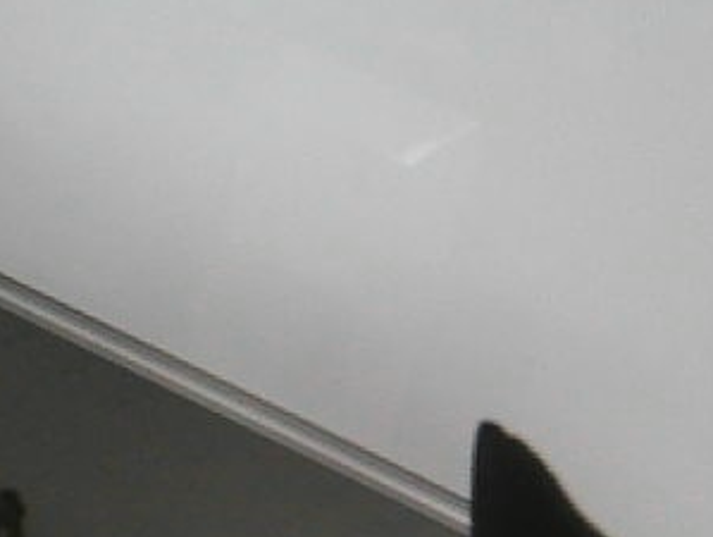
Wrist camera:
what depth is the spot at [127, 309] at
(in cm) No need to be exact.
Approximately 47 centimetres
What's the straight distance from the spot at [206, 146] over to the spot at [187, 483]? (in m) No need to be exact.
Approximately 0.81 metres
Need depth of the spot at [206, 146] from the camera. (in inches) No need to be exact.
Approximately 16 inches
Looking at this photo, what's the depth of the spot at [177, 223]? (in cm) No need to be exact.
Approximately 43 centimetres
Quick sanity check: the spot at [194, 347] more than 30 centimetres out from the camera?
Yes
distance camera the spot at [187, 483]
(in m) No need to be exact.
Approximately 1.16 metres
